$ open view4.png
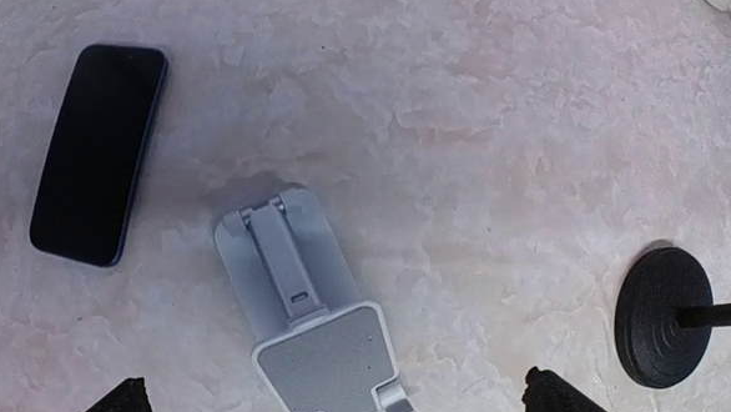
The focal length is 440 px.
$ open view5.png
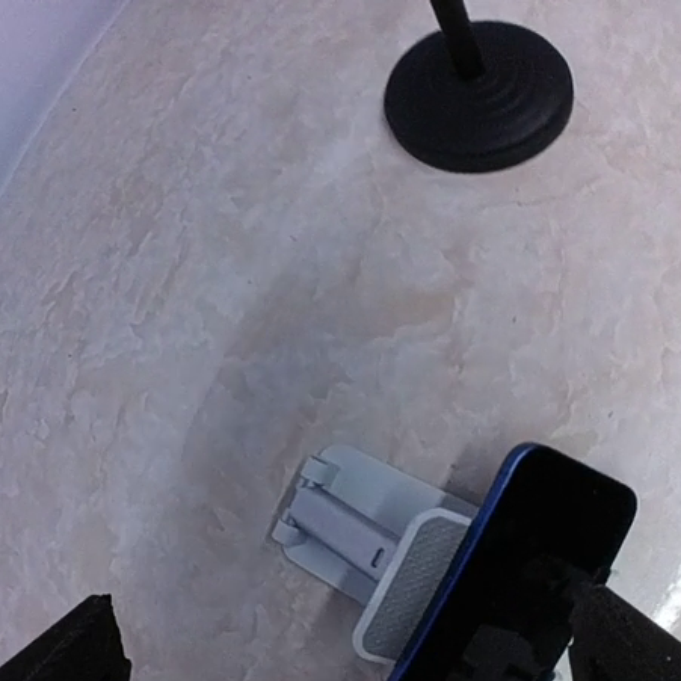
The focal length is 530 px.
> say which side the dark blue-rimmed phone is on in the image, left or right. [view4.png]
Left.
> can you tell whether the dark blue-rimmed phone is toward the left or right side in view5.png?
Right.
